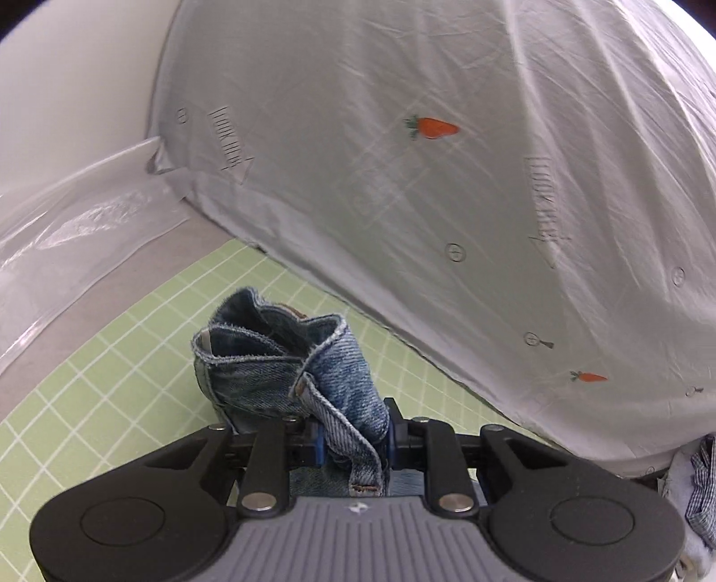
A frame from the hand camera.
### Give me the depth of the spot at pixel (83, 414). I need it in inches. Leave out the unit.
8.2

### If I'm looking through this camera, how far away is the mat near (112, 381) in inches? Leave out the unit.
9.7

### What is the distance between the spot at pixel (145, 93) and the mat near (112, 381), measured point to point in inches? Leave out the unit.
18.7

